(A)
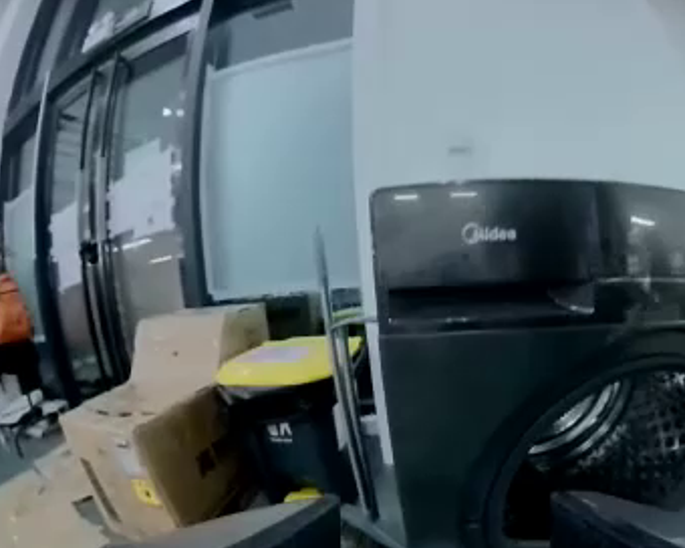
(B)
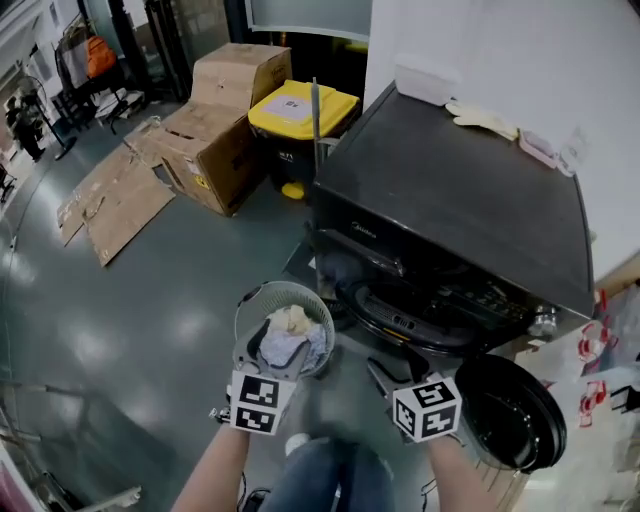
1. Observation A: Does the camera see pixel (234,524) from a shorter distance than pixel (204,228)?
Yes.
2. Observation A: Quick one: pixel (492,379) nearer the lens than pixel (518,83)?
Yes.
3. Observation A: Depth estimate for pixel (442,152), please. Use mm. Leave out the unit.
1051
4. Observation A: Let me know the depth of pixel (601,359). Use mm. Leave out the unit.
207
